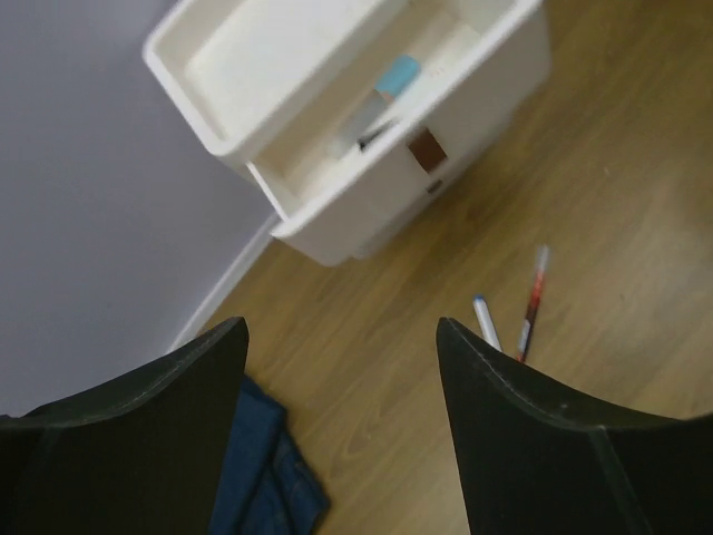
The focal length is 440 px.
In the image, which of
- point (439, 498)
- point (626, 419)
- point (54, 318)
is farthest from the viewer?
point (54, 318)

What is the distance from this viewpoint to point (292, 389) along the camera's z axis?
0.56 m

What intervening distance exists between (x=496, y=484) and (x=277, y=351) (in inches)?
20.62

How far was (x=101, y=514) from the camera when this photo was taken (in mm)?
69

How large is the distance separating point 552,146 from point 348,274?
28.9 centimetres

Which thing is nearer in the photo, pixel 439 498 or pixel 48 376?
pixel 439 498

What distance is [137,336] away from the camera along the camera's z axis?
0.65 metres

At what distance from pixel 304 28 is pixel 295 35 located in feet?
0.03

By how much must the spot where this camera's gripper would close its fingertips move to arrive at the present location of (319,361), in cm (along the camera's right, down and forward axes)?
(-4.5, 9.4, 40.6)

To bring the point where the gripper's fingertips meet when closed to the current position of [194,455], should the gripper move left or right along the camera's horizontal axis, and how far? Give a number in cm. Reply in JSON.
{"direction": "left", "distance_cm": 3.3}

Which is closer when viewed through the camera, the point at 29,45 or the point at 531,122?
the point at 29,45

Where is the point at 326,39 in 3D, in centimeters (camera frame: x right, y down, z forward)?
(-2.8, -19.9, 36.9)

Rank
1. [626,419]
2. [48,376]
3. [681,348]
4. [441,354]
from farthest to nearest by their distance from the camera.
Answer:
[48,376], [681,348], [441,354], [626,419]

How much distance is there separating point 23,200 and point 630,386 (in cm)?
63.4

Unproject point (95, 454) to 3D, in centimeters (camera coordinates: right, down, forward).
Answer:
(-4.0, 2.7, 6.5)

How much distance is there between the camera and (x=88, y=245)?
0.53 metres

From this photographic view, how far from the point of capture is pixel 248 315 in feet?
2.08

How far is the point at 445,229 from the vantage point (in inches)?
20.91

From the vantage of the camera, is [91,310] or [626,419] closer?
[626,419]

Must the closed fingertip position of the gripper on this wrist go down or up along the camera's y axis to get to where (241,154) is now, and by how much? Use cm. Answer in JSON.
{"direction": "up", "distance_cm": 12.0}

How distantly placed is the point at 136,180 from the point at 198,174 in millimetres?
77

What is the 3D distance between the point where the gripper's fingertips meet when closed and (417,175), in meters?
0.23

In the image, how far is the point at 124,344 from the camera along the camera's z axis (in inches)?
25.39

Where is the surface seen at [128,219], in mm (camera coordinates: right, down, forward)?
(-289, -67, 542)

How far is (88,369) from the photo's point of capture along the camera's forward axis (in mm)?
629

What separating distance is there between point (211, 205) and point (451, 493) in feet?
1.53

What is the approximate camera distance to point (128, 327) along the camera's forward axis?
24.85 inches
